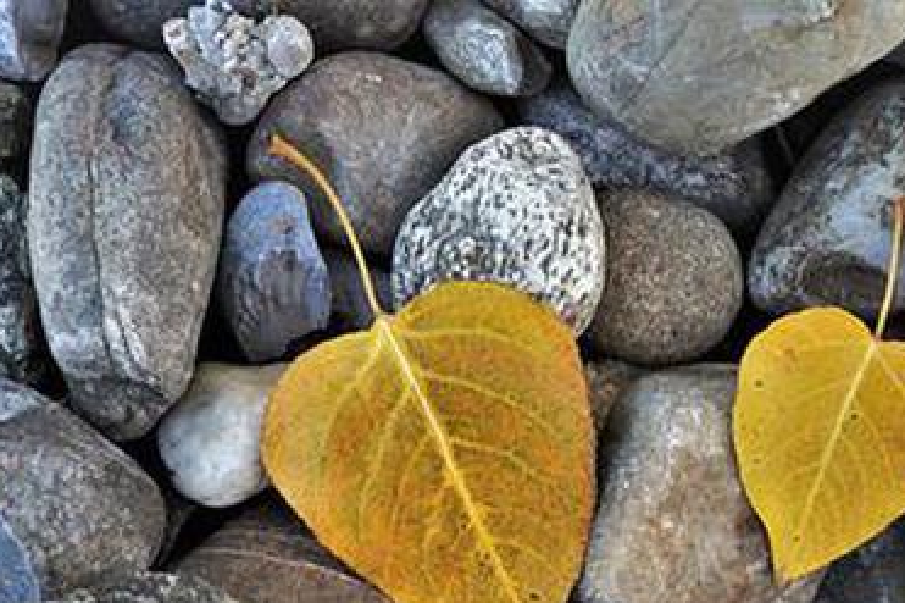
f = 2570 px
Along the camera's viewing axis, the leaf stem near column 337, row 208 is 47.2 cm out.
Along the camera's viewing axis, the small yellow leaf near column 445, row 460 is 45.0 cm out.
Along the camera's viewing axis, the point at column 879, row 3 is 45.4 cm out.
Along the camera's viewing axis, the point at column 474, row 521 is 44.7 cm out.
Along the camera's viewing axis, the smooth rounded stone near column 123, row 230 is 45.4 cm out.
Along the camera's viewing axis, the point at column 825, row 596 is 48.3 cm out.
